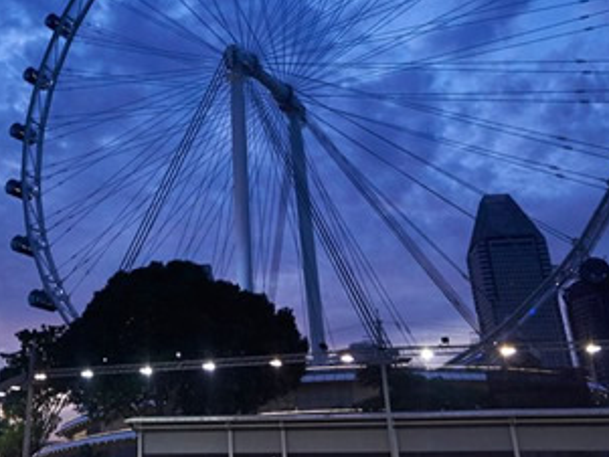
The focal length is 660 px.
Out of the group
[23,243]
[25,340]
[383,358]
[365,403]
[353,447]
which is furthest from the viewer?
[365,403]

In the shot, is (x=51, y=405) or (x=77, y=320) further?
(x=51, y=405)

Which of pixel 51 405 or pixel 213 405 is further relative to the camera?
pixel 51 405

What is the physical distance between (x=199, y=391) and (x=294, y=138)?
77.4ft

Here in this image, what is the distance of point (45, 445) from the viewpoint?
72.0 meters

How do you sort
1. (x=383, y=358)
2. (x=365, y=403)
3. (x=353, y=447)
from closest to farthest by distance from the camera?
1. (x=383, y=358)
2. (x=353, y=447)
3. (x=365, y=403)

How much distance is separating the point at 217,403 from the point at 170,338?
676cm

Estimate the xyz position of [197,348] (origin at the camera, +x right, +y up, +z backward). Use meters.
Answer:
(-8.62, -9.54, -51.95)

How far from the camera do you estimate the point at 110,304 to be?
53.9 m

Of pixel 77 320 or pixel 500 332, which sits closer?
pixel 500 332

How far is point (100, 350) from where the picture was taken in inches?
2079

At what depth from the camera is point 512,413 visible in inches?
1476

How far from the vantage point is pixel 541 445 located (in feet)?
123

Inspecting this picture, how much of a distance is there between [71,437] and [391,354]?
5336 cm

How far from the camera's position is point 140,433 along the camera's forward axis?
1645 inches

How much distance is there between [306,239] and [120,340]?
19.3 meters

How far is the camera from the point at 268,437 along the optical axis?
3988cm

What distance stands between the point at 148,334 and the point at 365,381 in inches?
1182

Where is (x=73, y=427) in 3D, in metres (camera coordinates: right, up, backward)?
(-25.63, -22.08, -71.72)

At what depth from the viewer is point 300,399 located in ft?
248

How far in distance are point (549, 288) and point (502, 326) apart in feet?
13.2

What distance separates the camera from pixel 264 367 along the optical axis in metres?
55.4

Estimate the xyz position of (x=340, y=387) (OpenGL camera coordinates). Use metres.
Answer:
(3.82, -18.14, -76.83)
